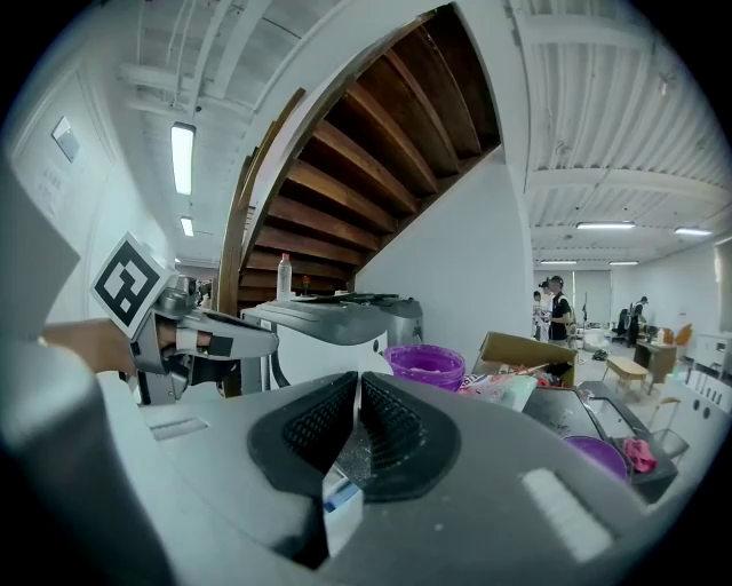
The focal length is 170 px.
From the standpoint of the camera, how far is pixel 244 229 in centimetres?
123.0

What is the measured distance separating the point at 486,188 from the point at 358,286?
1.630 meters

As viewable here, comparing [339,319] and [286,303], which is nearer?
[339,319]

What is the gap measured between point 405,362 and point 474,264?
4.121 ft

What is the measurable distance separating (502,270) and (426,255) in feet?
2.182

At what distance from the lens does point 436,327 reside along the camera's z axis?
4.853 ft

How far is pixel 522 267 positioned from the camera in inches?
41.86

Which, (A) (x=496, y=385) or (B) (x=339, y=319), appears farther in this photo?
(B) (x=339, y=319)

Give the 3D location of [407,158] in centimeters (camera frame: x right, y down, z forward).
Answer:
(30.6, -89.7, 101.9)

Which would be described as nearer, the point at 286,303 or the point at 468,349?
the point at 286,303

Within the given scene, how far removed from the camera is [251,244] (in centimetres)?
109.1

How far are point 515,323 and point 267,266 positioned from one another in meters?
2.108

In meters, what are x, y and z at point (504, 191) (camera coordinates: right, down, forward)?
(1.180, -0.803, 1.097)

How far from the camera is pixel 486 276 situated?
1225 mm

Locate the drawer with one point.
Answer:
(340, 504)

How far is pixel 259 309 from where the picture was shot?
2.257 feet

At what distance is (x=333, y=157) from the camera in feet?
2.846

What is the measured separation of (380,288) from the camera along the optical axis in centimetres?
184.4
